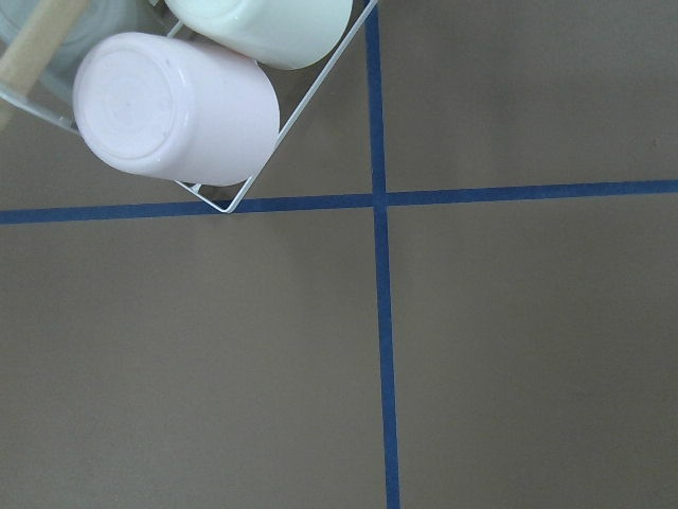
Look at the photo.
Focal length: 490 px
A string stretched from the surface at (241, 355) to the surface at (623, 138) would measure thirty-three centimetres.
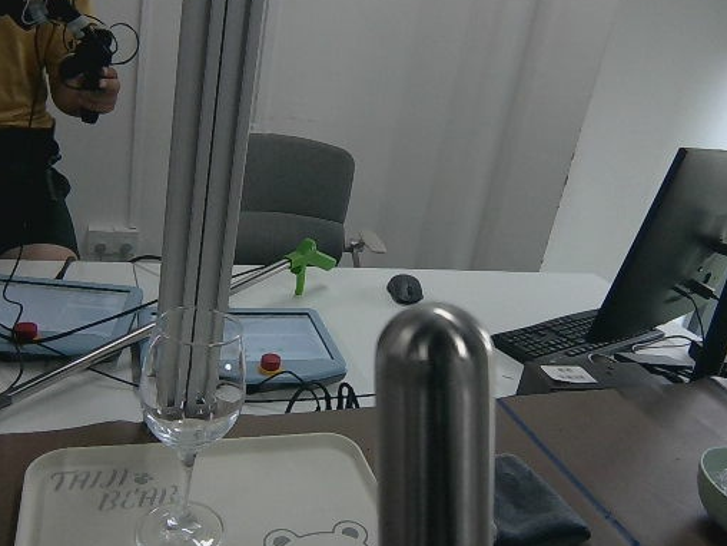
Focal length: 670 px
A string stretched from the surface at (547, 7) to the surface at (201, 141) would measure two hundred eight centimetres.
